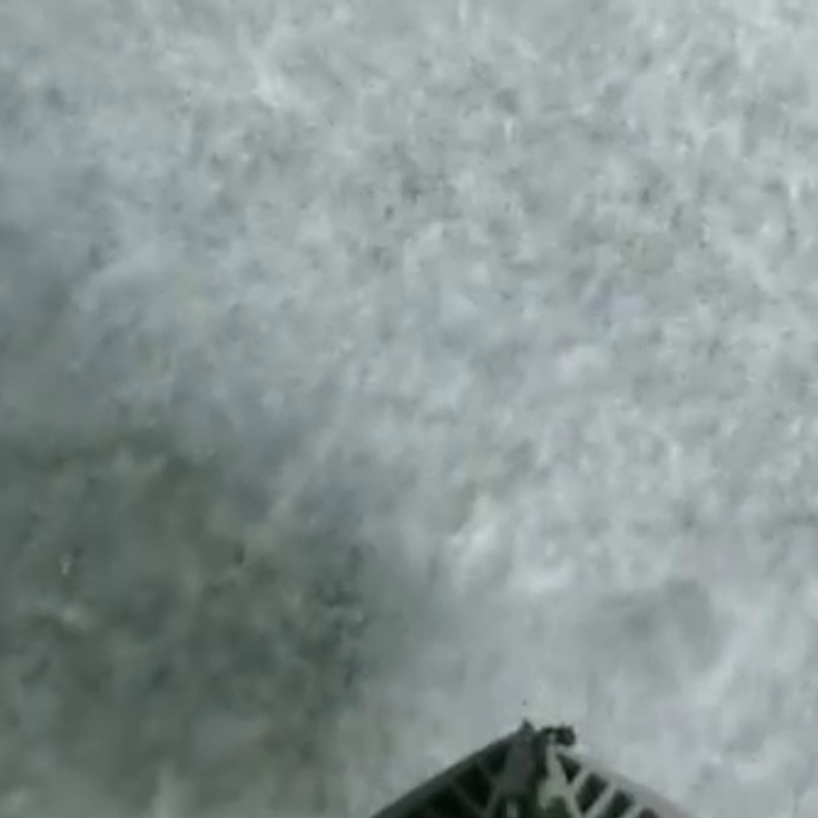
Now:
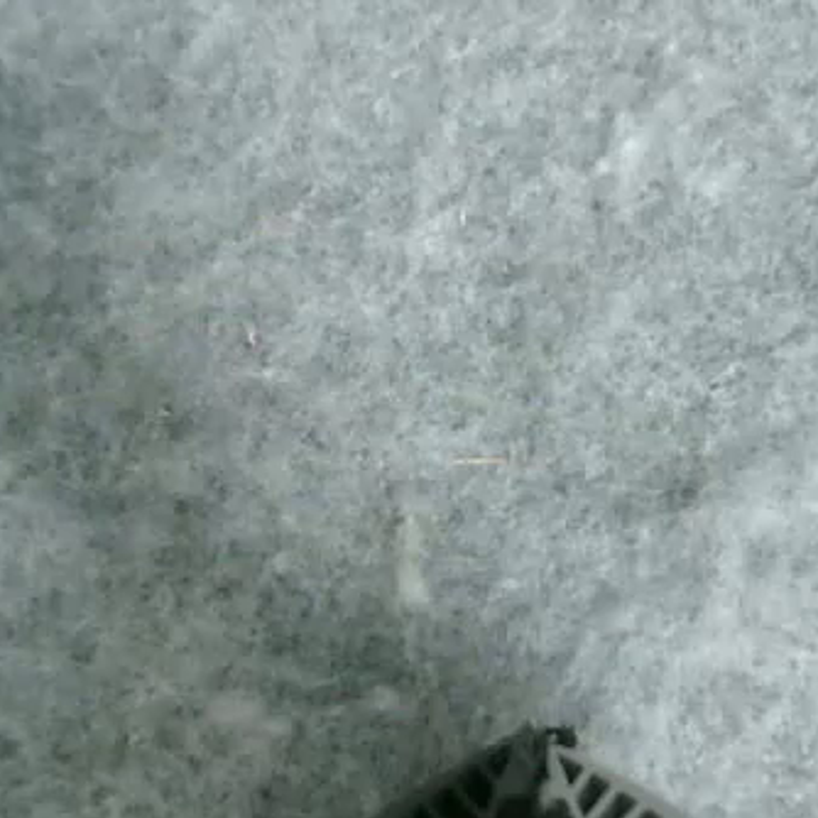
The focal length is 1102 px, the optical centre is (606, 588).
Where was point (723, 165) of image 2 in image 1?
[555, 568]
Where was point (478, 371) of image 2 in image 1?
[280, 675]
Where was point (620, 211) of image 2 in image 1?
[456, 576]
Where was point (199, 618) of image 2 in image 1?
out of view
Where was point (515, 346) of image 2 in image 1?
[322, 664]
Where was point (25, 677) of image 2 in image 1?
out of view
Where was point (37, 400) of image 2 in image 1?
out of view
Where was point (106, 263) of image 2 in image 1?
out of view
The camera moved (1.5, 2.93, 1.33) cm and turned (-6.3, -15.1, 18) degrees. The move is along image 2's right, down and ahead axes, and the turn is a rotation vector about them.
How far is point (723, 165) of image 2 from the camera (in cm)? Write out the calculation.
Same point in image 1: (555, 568)
Lens distortion: small
With the camera's turn undone = (555, 568) rotated by (6.3, 15.1, -18) degrees = (822, 416)
Shift in y = 416 - 165 = 251 px
Pixels from centre = 416 - 588 = -172 px
Depth = (focal length * move down - pixels from centre * move ahead) / shift = (1102 * 2.93 - (-172) * 1.33) / 251 = (3228.86 - (-228.76)) / 251 = 3457.62 / 251 = 13.8 cm
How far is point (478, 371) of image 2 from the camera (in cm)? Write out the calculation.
Same point in image 1: (280, 675)
Lens distortion: small
With the camera's turn undone = (280, 675) rotated by (6.3, 15.1, -18) degrees = (598, 602)
Shift in y = 602 - 371 = 231 px
Pixels from centre = 602 - 588 = 14 px
Depth = (focal length * move down - pixels from centre * move ahead) / shift = (1102 * 2.93 - 14 * 1.33) / 231 = (3228.86 - 18.62) / 231 = 3210.24 / 231 = 13.9 cm
